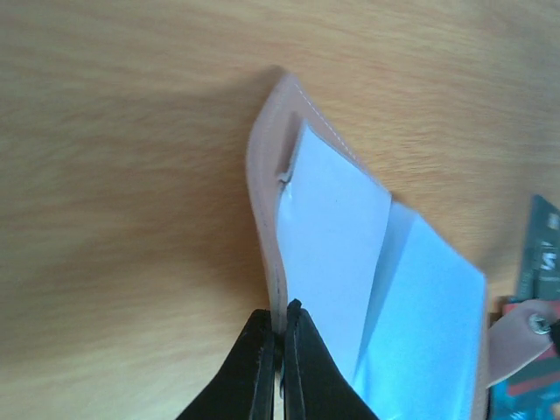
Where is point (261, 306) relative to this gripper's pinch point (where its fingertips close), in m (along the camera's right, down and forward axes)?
(-0.007, 0.006, 0.042)

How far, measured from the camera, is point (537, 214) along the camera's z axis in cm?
23.5

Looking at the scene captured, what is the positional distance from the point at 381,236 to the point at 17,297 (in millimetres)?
145

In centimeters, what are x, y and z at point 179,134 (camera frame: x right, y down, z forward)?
(-3.5, -2.6, 12.4)

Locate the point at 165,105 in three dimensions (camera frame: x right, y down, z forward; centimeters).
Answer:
(-4.0, -3.6, 12.2)

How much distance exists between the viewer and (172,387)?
0.121 metres

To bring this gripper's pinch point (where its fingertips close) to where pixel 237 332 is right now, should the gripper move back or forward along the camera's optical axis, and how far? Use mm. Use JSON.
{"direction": "forward", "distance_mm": 37}

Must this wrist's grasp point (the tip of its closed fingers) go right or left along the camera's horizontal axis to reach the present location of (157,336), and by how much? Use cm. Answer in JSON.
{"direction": "left", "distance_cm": 4.2}

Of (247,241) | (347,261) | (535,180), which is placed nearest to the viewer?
(247,241)

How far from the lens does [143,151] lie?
118 mm

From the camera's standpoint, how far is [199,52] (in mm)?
128

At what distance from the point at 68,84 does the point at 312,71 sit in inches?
3.75

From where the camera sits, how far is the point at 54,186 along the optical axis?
0.106 metres

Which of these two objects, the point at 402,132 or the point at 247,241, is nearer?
the point at 247,241

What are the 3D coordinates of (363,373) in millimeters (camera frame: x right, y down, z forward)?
(41, 79, 161)

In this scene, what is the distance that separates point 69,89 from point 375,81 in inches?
5.20

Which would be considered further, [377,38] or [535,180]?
[535,180]

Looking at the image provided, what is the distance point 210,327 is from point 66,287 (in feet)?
0.165

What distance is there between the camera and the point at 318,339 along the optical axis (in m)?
0.074

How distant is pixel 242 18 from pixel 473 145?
0.153 metres

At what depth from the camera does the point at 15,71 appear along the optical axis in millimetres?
102

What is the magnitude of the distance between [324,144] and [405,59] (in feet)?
0.237

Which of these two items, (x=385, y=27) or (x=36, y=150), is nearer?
(x=36, y=150)

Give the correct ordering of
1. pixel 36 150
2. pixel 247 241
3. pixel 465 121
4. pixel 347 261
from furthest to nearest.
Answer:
pixel 465 121 → pixel 347 261 → pixel 247 241 → pixel 36 150

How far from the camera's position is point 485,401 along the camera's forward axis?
0.637 feet

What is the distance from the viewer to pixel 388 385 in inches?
6.49

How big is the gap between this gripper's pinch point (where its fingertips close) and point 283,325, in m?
0.011
